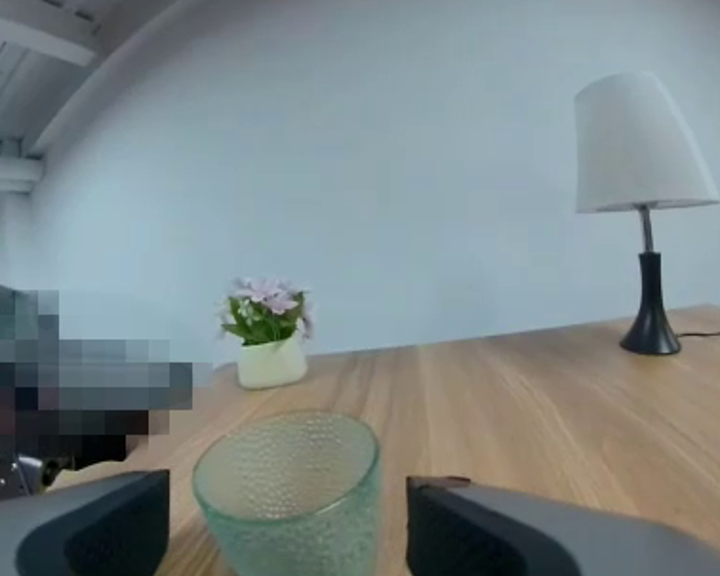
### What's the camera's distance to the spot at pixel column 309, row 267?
About 46 in

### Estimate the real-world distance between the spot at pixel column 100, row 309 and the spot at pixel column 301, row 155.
About 64 in

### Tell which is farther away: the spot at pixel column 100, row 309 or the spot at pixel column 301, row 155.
The spot at pixel column 100, row 309

